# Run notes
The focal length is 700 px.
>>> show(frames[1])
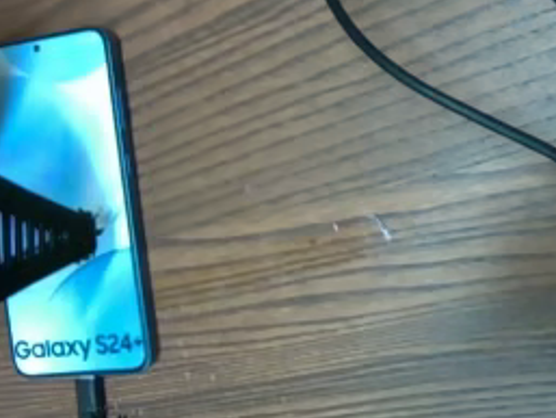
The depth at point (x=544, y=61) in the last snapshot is 10.4 inches.
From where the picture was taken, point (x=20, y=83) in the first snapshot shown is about 14.0 inches away.
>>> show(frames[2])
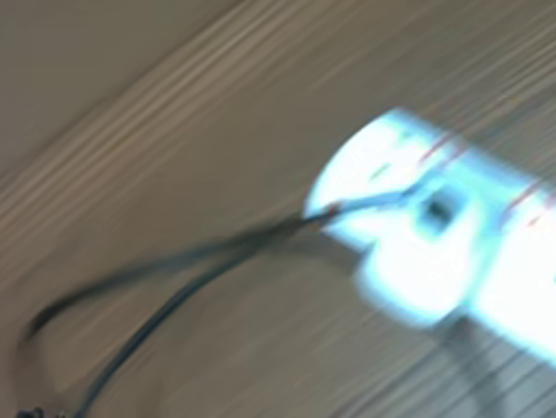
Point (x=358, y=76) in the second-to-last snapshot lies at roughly 11.7 inches from the camera.
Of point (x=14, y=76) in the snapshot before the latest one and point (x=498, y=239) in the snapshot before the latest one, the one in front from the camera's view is point (x=498, y=239) in the snapshot before the latest one.
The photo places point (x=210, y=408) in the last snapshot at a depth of 15.8 inches.
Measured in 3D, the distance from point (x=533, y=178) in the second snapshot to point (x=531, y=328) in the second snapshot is 3.2 inches.
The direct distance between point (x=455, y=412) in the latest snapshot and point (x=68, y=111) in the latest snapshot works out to 12.5 inches.
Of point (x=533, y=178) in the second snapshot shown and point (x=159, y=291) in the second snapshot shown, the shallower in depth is point (x=533, y=178) in the second snapshot shown.
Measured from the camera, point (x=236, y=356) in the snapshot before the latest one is 12.9 inches away.
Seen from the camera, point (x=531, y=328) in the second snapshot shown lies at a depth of 12.0 inches.
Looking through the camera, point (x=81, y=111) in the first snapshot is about 13.5 inches away.
